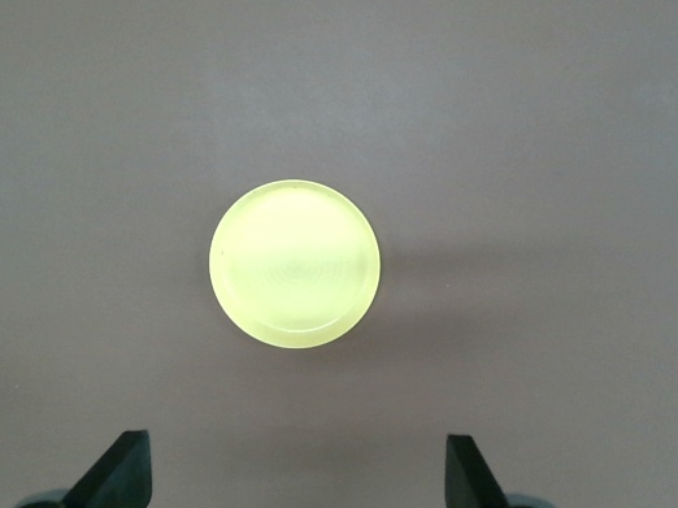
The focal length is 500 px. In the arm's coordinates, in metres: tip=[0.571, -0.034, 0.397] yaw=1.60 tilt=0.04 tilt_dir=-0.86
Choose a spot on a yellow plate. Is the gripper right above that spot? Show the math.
Yellow plate: pixel (294, 260)
Going straight down, the gripper lands at: (332, 266)
Error right in the image ≈ -0.043 m
Error up in the image ≈ 0.006 m
Image right, in the arm's axes = (cos(yaw), sin(yaw)) = (cos(1.60), sin(1.60)) = (-0.029, 1.000)
Image up, in the arm's axes = (-sin(yaw), cos(yaw)) = (-1.000, -0.029)
Move = error right · image right + error up · image up = -0.043 · (-0.029, 1.000) + 0.006 · (-1.000, -0.029) = (-0.005, -0.043) m
Goal = tip + move = (0.571, -0.034) + (-0.005, -0.043) = (0.566, -0.077) m
Distance to move = √((-0.005)² + (-0.043)²) = 0.043 m
Lined up (within 0.02 m)? 0.043 ≥ 0.02, so no
